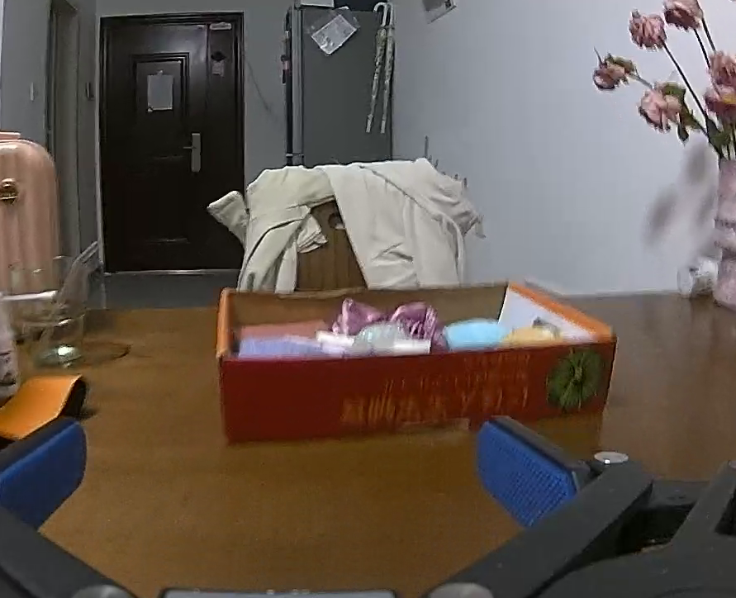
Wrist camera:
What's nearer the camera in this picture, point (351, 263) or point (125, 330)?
Point (125, 330).
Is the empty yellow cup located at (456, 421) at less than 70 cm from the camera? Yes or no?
This photo doesn't show any empty yellow cup.
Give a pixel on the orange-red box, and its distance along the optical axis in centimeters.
(413, 393), 47 cm
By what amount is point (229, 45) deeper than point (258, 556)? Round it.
427 cm.
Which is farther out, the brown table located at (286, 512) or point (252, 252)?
Point (252, 252).
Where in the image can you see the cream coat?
(368, 223)
